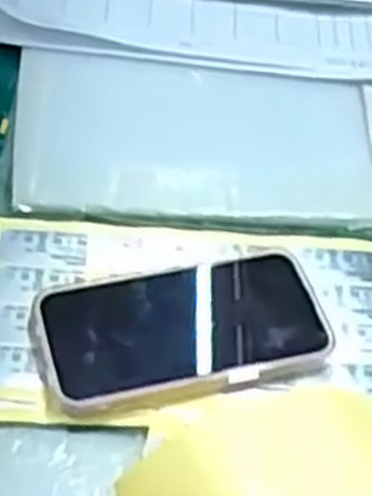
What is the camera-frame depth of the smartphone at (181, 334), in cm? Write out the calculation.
Edge pixels: (35, 361), (323, 308)
Real size parallel to the image plane ≈ 15.3 cm
Size in the image = √((323 - 35)² + (361 - 308)²) = 293 px
Focal length ≈ 980 px
Distance = focal length · real size / size in the image = 980 · 15.3 / 293 = 51.2 cm
